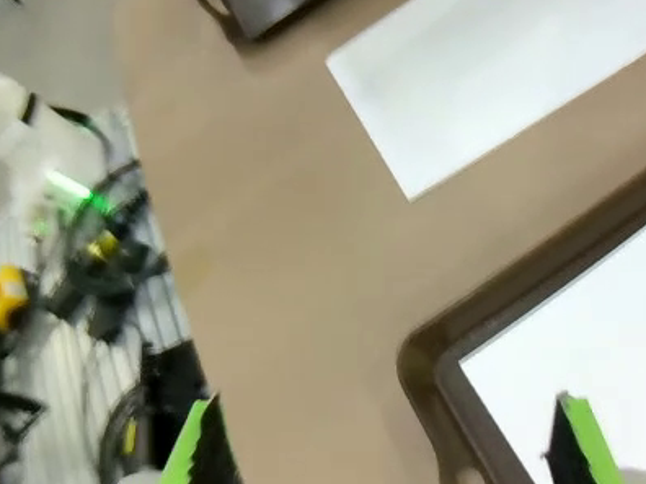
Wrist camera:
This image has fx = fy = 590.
Operator: Okay, how far behind the surface at (609, 137) does the surface at (307, 250) sit?
Robot: 8.5 centimetres
Operator: depth from camera for the surface at (255, 411)
Robot: 48.7 centimetres
Operator: What depth does the camera see the surface at (31, 157) at?
Robot: 82.8 centimetres
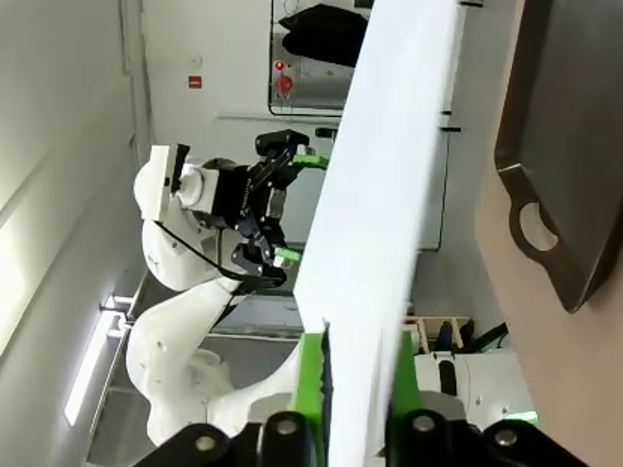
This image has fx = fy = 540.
Operator: Okay, how far behind the surface at (17, 458) does the surface at (209, 83) sit?
Robot: 158.9 centimetres
Operator: depth from camera for the surface at (42, 129)
Robot: 287.8 centimetres
Operator: What depth does the camera see the surface at (108, 183) at?
Robot: 384.9 centimetres
